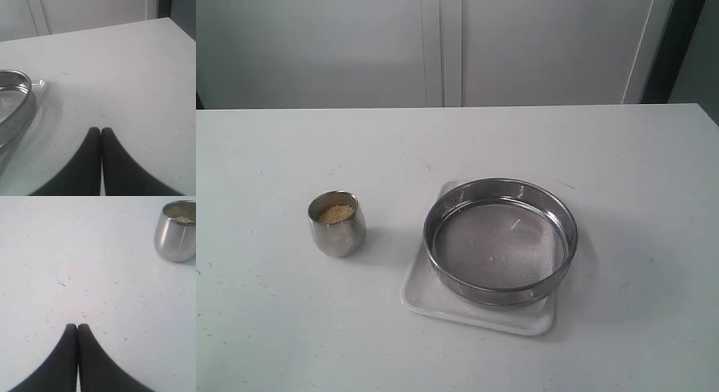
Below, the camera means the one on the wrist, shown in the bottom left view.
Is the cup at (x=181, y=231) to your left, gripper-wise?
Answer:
No.
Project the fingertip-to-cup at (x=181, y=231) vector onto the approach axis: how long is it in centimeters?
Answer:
About 18.8 cm.
